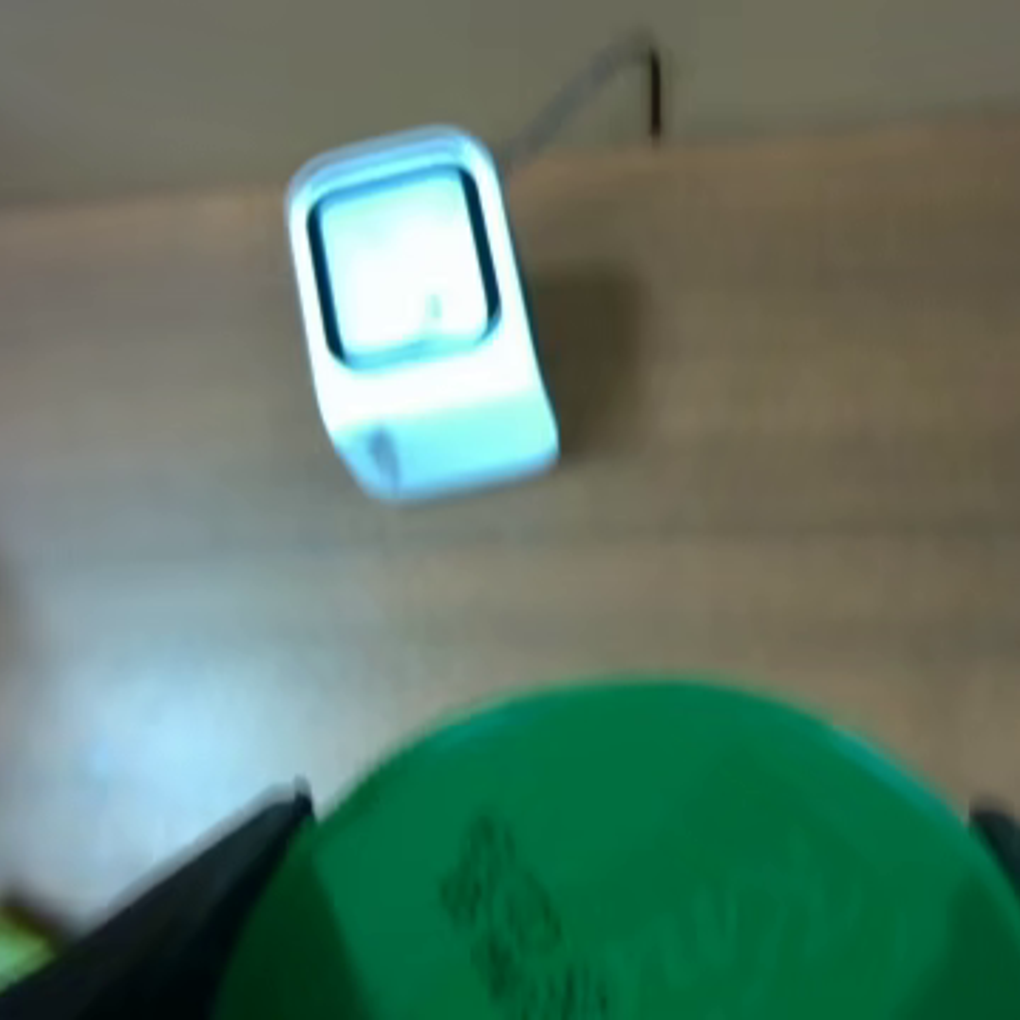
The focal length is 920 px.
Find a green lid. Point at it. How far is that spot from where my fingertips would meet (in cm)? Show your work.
Where the fingertips would meet: pixel (641, 844), depth ≈ 9.5 cm
Green lid: pixel (636, 851), depth ≈ 7.4 cm
Ahead = object depth - fingertip depth = 7.4 - 9.5 = -2.1 cm
Right of the fingertips ≈ 0.0 cm
Down from the fingertips ≈ -0.7 cm
Total distance = √(ahead² + right² + down²) = √((-2.1)² + 0.0² + (-0.7)²) = 2.2 cm
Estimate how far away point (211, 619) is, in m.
0.395
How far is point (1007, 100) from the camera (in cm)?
46.1
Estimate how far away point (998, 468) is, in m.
0.377
